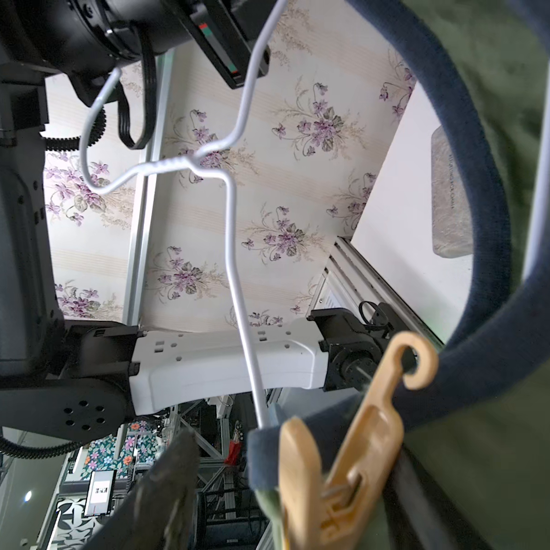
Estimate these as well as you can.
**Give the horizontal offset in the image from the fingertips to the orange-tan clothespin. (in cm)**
0.8 centimeters to the right

